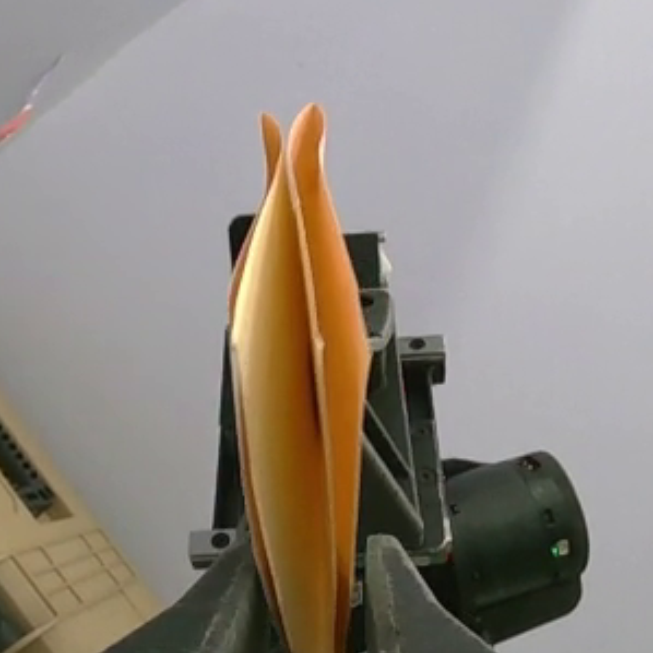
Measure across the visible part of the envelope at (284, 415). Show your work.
True size ≈ 1.9 cm
Edges: (237, 420), (364, 409)
Size in the image = √((364 − 237)² + (420 − 409)²) = 127 px
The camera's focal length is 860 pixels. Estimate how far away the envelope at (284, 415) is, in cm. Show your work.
Distance from the camera = focal length × true size / size in the image = 860 × 1.9 / 127 = 12.9 cm
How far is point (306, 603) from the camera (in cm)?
12.6
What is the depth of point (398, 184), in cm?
80.8
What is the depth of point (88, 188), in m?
0.83
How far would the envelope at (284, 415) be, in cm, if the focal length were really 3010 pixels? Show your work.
Distance from the camera = focal length × true size / size in the image = 3010 × 1.9 / 127 = 45.0 cm
